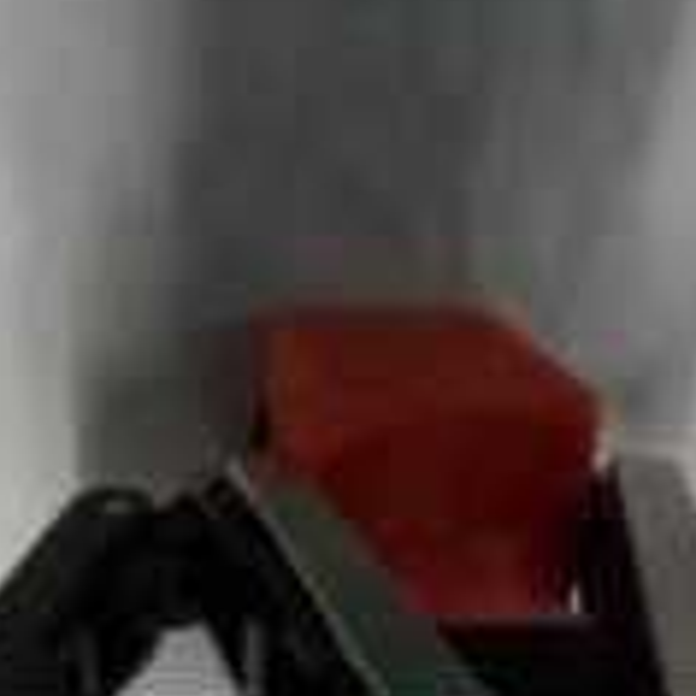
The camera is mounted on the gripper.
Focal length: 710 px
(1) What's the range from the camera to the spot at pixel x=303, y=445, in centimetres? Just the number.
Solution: 11
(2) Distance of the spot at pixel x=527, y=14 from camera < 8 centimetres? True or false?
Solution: false
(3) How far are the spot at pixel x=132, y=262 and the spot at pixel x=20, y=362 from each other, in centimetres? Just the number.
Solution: 4
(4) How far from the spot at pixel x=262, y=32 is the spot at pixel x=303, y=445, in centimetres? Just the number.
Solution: 9
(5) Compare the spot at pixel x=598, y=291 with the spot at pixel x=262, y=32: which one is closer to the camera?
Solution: spot at pixel x=262, y=32
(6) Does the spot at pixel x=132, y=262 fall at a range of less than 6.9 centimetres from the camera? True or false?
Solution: false
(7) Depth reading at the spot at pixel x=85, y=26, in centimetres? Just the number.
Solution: 14
